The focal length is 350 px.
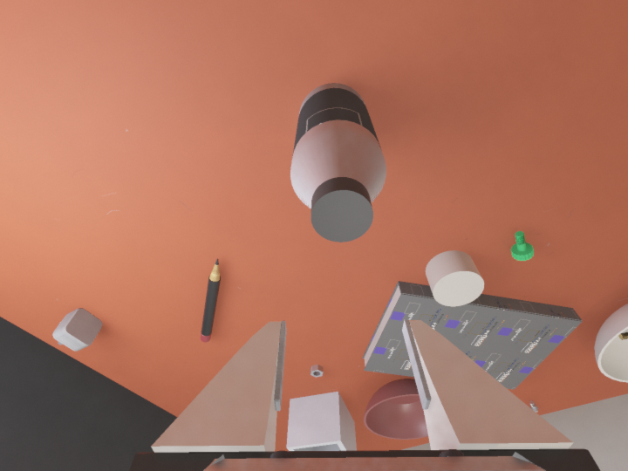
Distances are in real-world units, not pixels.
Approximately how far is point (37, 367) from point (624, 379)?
0.849 m

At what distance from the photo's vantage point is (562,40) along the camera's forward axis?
0.247 metres

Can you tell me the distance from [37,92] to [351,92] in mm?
244

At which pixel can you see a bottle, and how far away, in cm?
(337, 162), 17.7 cm

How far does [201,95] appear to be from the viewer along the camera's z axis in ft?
0.896

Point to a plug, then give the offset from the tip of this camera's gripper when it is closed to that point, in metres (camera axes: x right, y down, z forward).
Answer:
(78,330), offset (-0.283, 0.078, 0.283)

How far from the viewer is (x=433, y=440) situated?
0.095 metres

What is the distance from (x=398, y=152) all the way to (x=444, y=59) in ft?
0.247

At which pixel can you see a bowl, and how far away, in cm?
(396, 412), 53.6 cm

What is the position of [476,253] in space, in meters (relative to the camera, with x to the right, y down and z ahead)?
(0.169, 0.019, 0.364)

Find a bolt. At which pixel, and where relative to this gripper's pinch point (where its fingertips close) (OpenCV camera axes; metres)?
(522, 248), offset (0.192, -0.019, 0.220)

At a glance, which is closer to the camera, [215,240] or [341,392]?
[215,240]

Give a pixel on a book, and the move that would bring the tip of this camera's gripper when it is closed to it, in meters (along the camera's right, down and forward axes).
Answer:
[474,330], offset (0.176, 0.079, 0.285)

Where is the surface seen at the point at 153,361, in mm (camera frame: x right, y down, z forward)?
(-224, 175, 487)

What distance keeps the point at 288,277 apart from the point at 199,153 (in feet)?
0.530

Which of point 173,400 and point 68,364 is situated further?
point 68,364

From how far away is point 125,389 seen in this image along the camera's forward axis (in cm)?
68.8

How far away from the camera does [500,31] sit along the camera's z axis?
24.5 cm

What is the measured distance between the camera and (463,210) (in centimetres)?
33.3

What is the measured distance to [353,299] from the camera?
16.03 inches

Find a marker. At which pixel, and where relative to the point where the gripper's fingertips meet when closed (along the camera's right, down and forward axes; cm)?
(210,303), offset (-12.7, 4.5, 27.4)

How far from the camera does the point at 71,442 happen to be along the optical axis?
0.575 metres
